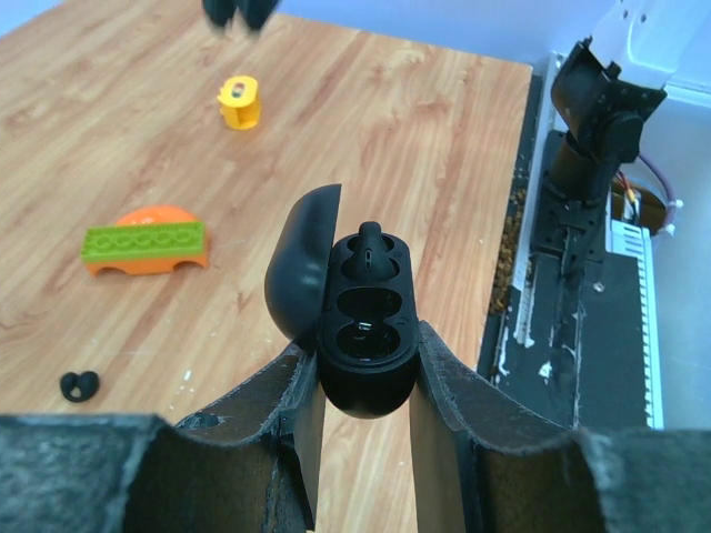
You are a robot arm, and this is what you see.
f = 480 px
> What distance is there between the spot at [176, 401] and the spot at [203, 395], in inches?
0.8
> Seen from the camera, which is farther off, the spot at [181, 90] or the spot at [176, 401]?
spot at [181, 90]
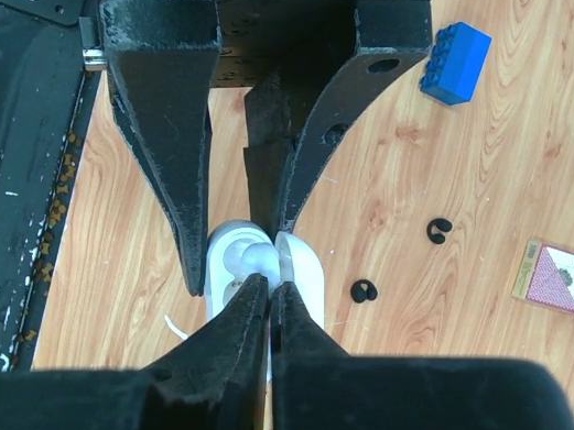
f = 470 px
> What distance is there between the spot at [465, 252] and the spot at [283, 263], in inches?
15.5
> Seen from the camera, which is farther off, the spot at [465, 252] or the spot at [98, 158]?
spot at [465, 252]
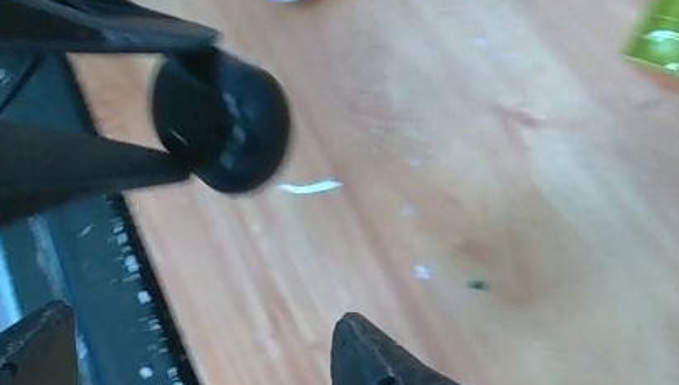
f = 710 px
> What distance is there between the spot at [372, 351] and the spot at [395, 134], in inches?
8.4
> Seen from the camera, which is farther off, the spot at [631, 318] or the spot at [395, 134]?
spot at [395, 134]
